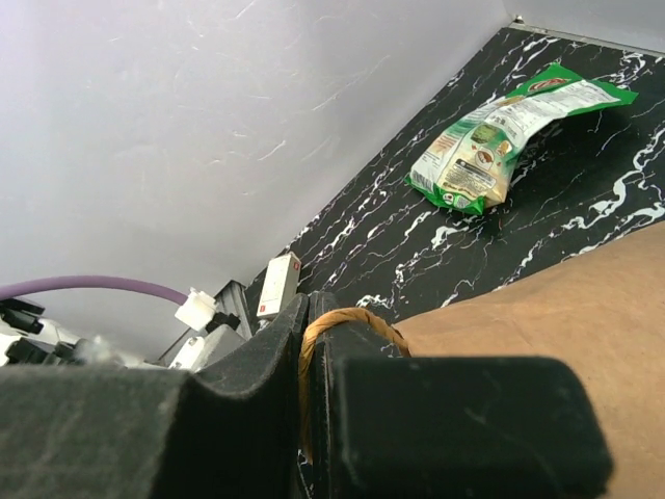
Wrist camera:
The photo places pixel [319, 139] at a depth of 753 millimetres.
Pixel [383, 187] sits 717 millimetres from the camera.
Measured from the camera, the farther of pixel [578, 130] and pixel [192, 234] is pixel [192, 234].
From the lens, pixel [175, 213] is about 740 millimetres away.
Seen from the camera, pixel [308, 55] lies at a depth of 662 millimetres.
Relative to the camera, pixel [107, 307] sits at a depth of 804 millimetres.
